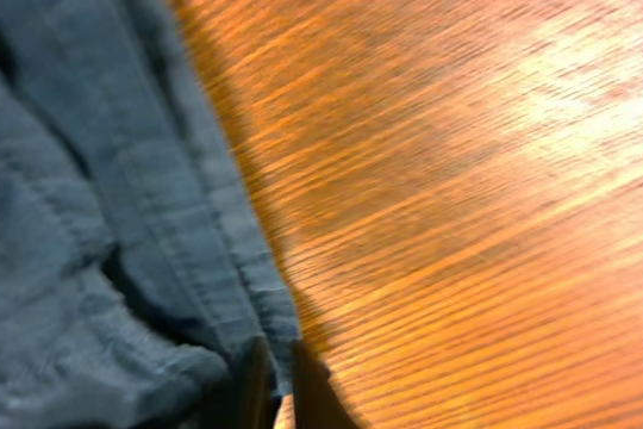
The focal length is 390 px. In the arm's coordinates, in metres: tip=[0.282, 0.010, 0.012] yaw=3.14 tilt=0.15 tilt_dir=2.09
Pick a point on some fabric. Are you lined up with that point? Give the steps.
Fabric: pixel (97, 290)
Spot straight below the gripper: (280, 302)
Gap right in the image ≈ -0.048 m
Gap up in the image ≈ 0.009 m
Image right, in the arm's axes = (cos(yaw), sin(yaw)) = (cos(3.14), sin(3.14)) = (-1.000, 0.002)
Image up, in the arm's axes = (-sin(yaw), cos(yaw)) = (-0.002, -1.000)
Move = gap right × image right + gap up × image up = -0.048 × (-1.000, 0.002) + 0.009 × (-0.002, -1.000) = (0.048, -0.009) m
Target = tip + move = (0.282, 0.010) + (0.048, -0.009) = (0.330, 0.001) m
Length of the move = √(0.048² + (-0.009)²) = 0.049 m
Lined up (within 0.02 m)? 0.049 ≥ 0.02, so no
